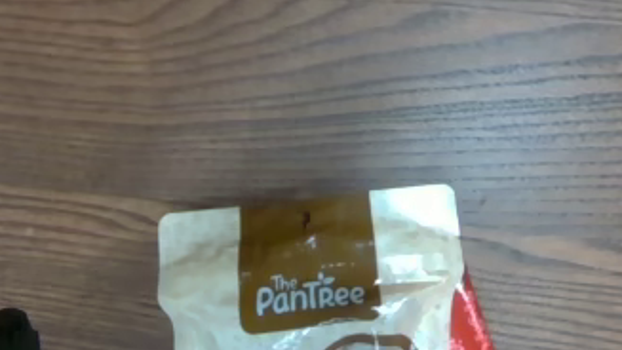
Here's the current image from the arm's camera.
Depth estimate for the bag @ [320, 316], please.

12.2 in

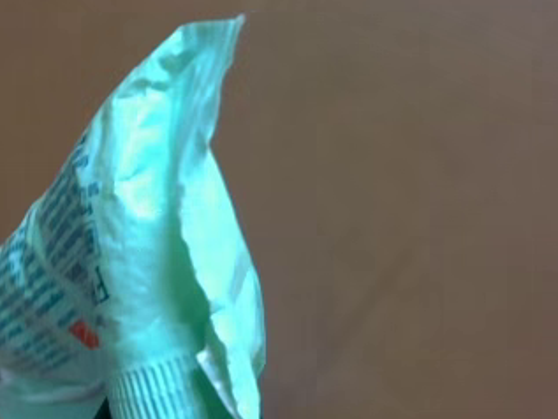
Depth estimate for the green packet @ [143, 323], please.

2.9 in

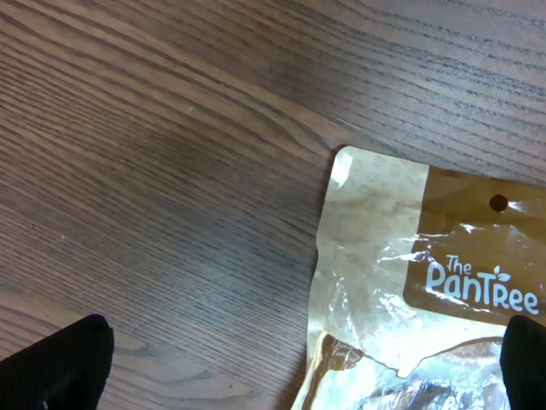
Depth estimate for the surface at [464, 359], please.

7.1 in

